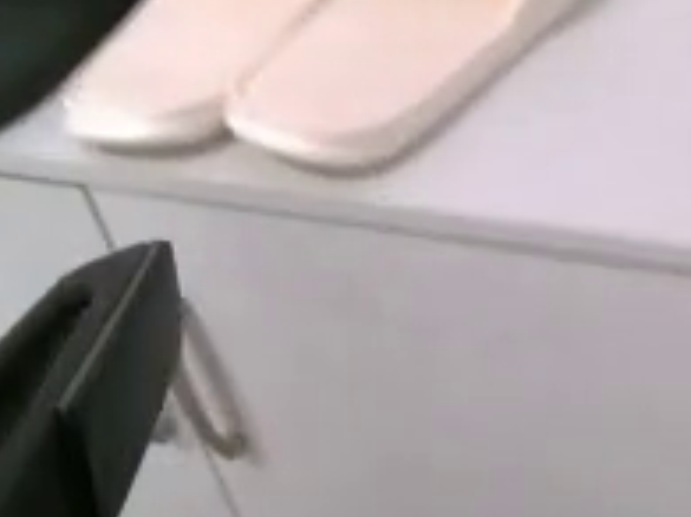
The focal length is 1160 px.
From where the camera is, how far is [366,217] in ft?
1.537

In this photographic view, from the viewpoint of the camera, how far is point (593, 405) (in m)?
0.505

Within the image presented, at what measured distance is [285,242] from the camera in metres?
0.506

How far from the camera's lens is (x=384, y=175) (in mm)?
463

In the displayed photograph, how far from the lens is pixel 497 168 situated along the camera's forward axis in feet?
1.476

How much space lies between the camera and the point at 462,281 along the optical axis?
478 millimetres

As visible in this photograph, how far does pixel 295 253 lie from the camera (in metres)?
0.507

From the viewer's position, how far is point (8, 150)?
53.5 centimetres
